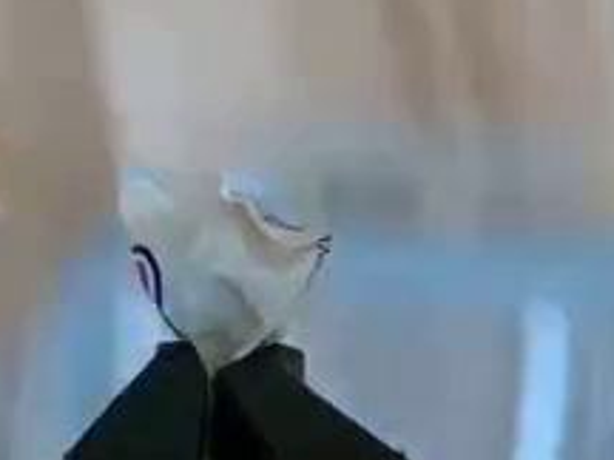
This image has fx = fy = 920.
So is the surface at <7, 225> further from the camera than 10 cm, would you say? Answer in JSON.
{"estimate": true}
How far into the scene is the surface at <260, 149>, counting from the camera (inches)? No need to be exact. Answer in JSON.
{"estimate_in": 10}
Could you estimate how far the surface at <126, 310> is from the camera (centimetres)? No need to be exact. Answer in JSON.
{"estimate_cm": 23}
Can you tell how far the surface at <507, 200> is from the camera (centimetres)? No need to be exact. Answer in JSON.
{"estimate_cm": 27}
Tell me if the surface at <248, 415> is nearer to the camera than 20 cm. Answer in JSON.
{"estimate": true}
